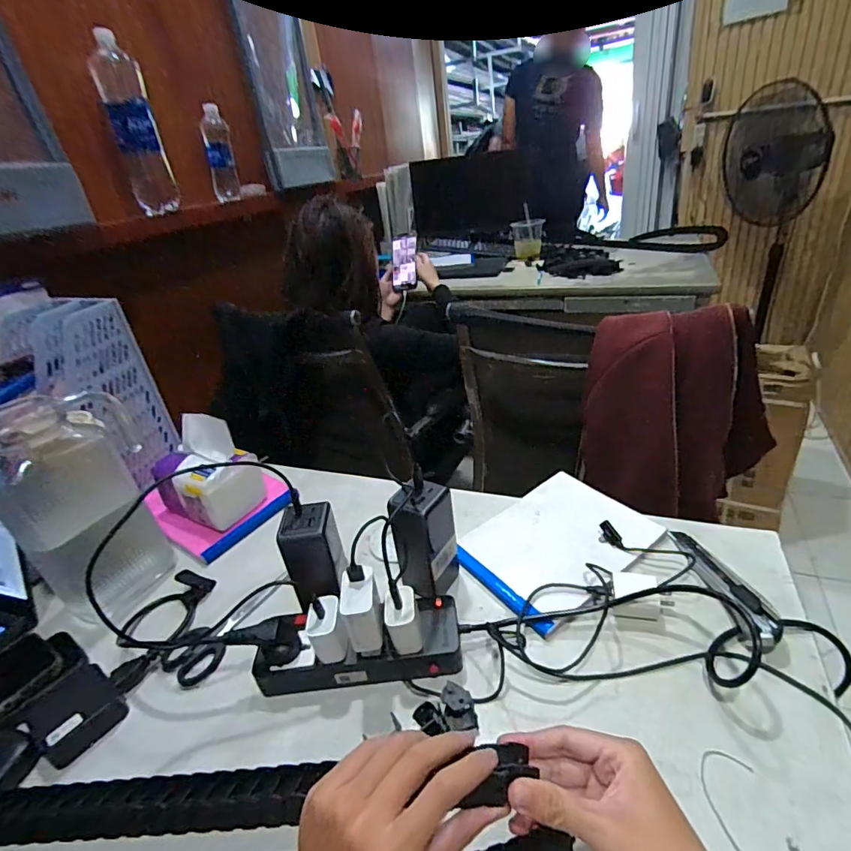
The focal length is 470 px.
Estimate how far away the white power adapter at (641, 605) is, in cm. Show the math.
Edges: (614, 596), (662, 596)
Real span parallel to the image plane ≈ 4.9 cm
Apparent span = 662 - 614 = 48 px
Depth = focal length * real span / apparent span = 470 * 4.9 / 48 = 48.0 cm
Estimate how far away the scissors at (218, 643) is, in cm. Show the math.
Edges: (160, 652), (295, 617)
Real span parallel to the image plane ≈ 15.6 cm
Apparent span = sqrt((295 - 160)^2 + (652 - 617)^2) = 139 px
Depth = focal length * real span / apparent span = 470 * 15.6 / 139 = 52.7 cm
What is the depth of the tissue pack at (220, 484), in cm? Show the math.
Edges: (181, 416), (252, 511)
Real span parallel to the image plane ≈ 16.8 cm
Apparent span = sqrt((252 - 181)^2 + (511 - 416)^2) = 119 px
Depth = focal length * real span / apparent span = 470 * 16.8 / 119 = 66.4 cm
